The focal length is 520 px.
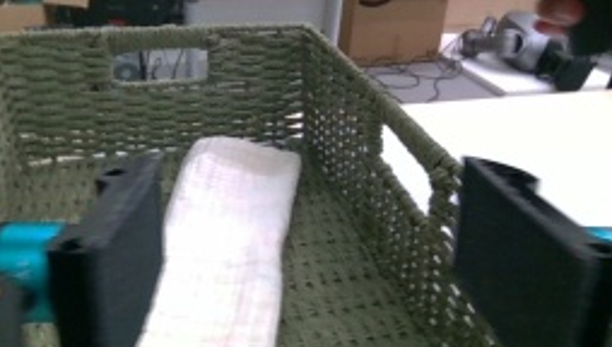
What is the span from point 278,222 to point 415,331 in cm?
11.2

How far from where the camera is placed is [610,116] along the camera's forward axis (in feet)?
2.13

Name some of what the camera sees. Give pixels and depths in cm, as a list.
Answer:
- cloth (230, 266): 32.4 cm
- basket (46, 107): 41.3 cm

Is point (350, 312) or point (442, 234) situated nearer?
point (442, 234)

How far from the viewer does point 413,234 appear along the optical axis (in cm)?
30.8

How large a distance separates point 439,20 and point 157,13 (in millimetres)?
1476

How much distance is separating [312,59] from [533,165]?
0.821 feet

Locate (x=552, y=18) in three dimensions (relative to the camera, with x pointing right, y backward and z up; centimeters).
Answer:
(14.0, -31.1, 8.9)

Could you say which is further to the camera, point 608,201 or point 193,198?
point 608,201

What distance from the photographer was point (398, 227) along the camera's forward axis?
0.33 metres

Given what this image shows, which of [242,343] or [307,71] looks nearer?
[242,343]

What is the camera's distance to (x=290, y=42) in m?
0.45

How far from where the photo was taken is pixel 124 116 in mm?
440

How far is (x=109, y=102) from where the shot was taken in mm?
430

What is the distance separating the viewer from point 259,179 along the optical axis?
1.306 ft

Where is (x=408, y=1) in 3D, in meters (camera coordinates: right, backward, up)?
(0.491, -2.592, 0.841)

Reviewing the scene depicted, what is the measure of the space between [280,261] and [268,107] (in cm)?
17.1

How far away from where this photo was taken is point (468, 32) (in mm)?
2930
